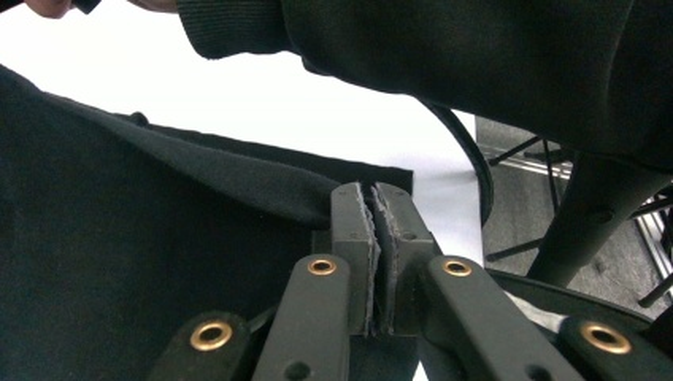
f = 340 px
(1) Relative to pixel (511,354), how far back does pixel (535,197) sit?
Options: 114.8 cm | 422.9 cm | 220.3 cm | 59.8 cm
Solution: 114.8 cm
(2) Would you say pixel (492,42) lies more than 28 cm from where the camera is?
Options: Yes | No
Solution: No
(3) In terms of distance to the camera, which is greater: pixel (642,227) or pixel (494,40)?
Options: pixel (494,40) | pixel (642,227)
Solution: pixel (642,227)
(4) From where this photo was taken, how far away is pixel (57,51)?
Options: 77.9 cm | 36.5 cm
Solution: 36.5 cm
